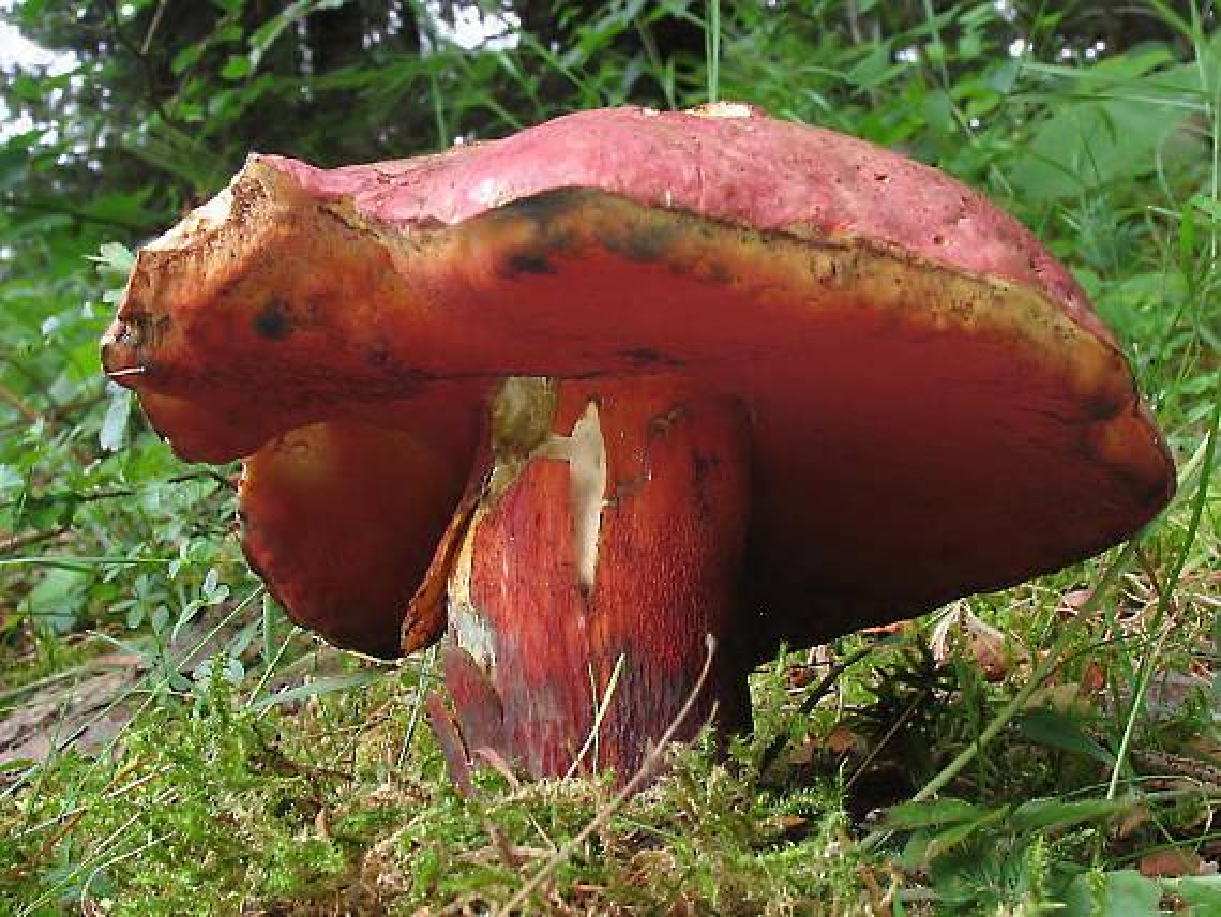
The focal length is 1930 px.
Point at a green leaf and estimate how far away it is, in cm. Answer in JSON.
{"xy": [322, 688], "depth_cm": 35.5}
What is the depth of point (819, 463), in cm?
34.3
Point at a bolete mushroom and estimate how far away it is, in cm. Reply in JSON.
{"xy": [628, 403], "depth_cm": 31.1}
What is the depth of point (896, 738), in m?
0.352
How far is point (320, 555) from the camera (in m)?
0.367
